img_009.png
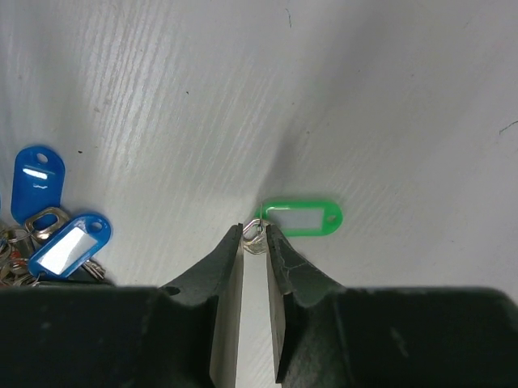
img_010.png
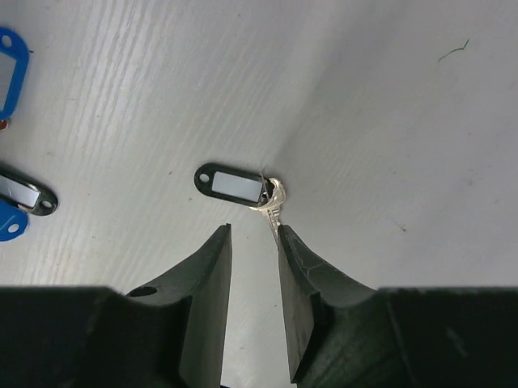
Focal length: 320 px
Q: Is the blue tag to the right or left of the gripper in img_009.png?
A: left
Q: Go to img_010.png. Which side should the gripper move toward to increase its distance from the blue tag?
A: right
